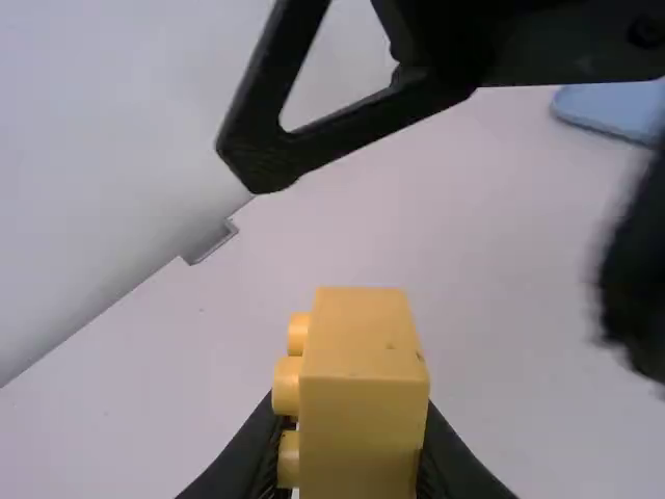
Guess how far the spot at x=204, y=177 is from the lens. Report lengths in m. Roughly is fine. Leave out the unit.
0.46
How much distance separates the camera from the spot at x=45, y=174 (m)? Roughly is fine. Leave out the unit.
0.35
What's the distance between the spot at x=125, y=63 and the spot at x=204, y=177 (m)? Roughly is fine. Leave out the unit.
0.14
Can you estimate how far the spot at x=97, y=365 is from the spot at x=122, y=458 (m)? Roughly is fine. Leave out the unit.
0.10
the spot at x=581, y=363 vs the spot at x=125, y=63, which is further away
spot at x=125, y=63
